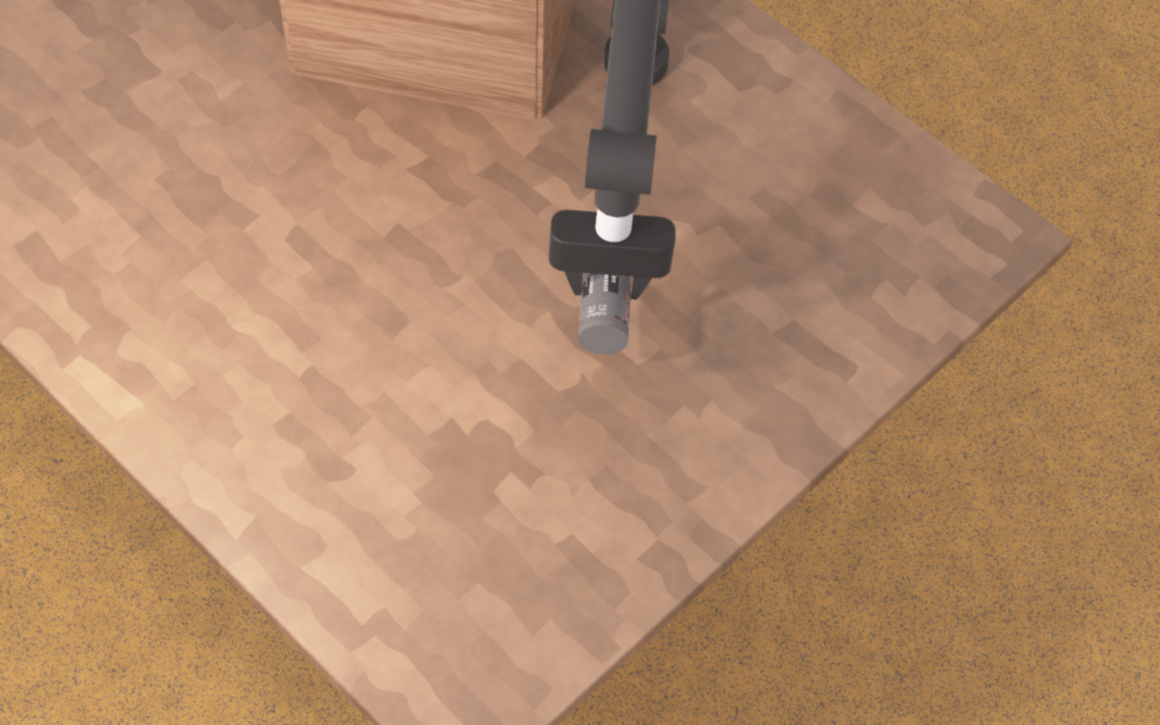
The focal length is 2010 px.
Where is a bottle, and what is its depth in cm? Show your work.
Pixel: (604, 313)
Opposite edges: (602, 354), (607, 275)
Apparent span = √((607 - 602)² + (354 - 275)²) = 79 px
Real span ≈ 9.9 cm
Distance = focal length · real span / apparent span = 2010 · 9.9 / 79 = 251.9 cm
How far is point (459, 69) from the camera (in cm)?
279.1
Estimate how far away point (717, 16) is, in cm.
296.0
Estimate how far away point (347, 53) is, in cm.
281.5
